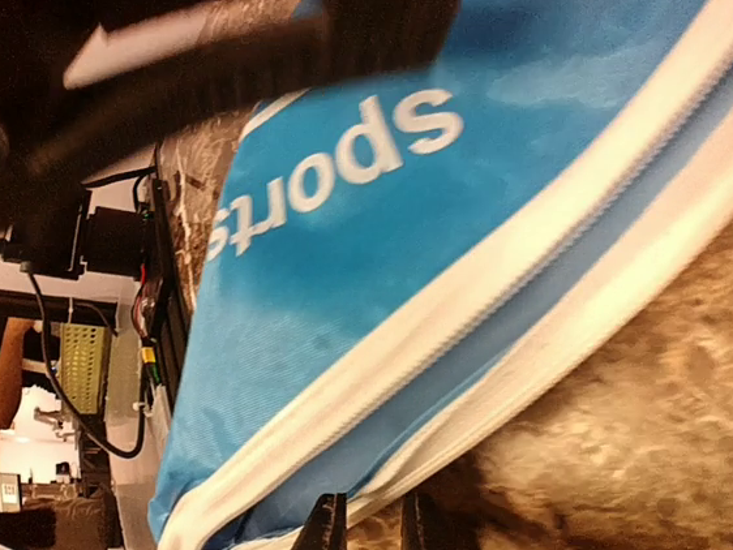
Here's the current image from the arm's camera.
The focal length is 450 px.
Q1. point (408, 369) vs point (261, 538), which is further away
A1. point (261, 538)

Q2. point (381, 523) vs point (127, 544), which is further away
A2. point (127, 544)

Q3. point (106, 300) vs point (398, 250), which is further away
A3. point (106, 300)

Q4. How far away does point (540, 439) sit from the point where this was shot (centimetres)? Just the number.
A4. 7.8

